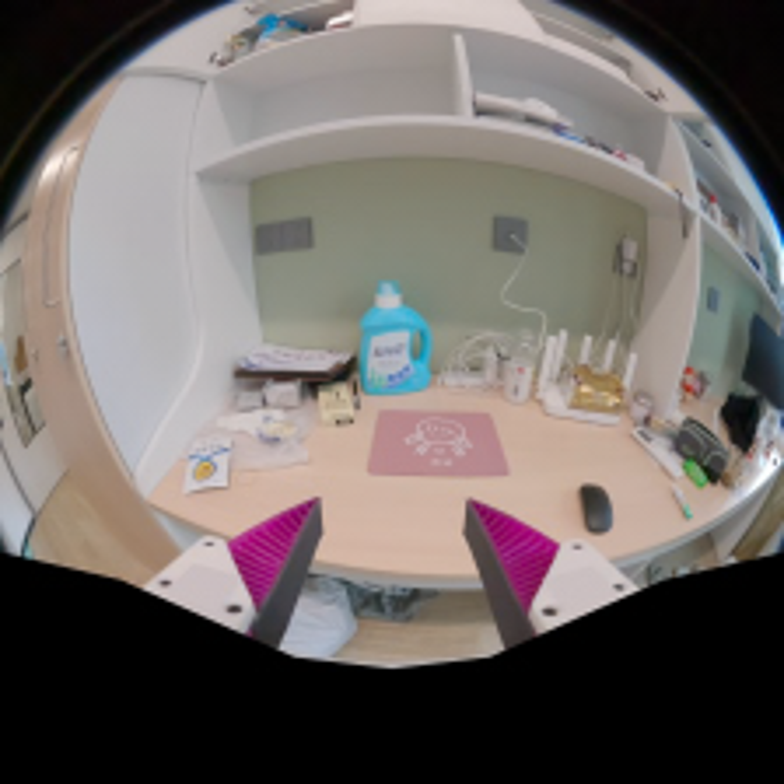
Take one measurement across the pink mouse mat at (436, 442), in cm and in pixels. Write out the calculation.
True size: about 25.9 cm
Opposite edges: (372, 442), (498, 442)
Size in pixels = 498 - 372 = 126 px
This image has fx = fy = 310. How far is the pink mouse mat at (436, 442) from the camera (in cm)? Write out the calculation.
Depth = focal length * true size / size in pixels = 310 * 25.9 / 126 = 63.7 cm
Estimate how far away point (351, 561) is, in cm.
37.6
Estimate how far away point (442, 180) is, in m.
0.62
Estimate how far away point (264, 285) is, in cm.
80.0
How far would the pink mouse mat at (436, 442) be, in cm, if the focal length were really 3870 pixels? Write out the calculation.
Depth = focal length * true size / size in pixels = 3870 * 25.9 / 126 = 795.5 cm
